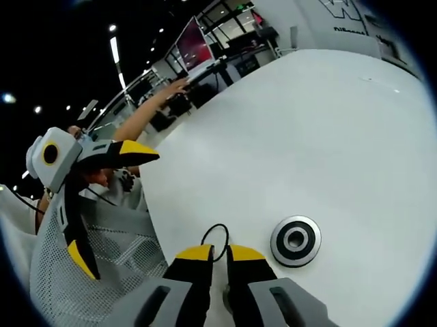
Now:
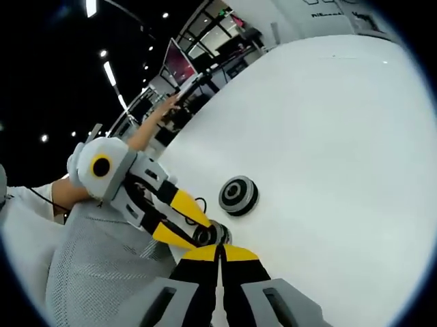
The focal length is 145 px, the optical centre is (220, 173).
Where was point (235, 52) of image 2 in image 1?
[247, 48]
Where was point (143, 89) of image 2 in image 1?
[145, 71]
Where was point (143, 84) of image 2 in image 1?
[146, 65]
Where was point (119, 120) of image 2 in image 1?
[116, 99]
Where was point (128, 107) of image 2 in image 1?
[126, 86]
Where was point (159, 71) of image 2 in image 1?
[165, 55]
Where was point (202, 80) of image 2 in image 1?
[218, 67]
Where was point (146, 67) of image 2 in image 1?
[152, 49]
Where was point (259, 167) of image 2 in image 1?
[312, 201]
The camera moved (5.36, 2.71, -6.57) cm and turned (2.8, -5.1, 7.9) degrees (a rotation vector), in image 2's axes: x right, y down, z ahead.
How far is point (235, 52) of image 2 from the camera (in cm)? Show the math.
Match in image 1: (247, 48)
Lens distortion: too large to triangulate
Estimated depth ≈ 179.0 cm
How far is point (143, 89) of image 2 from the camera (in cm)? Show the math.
Match in image 1: (145, 71)
Lens distortion: too large to triangulate
Estimated depth ≈ 401.0 cm
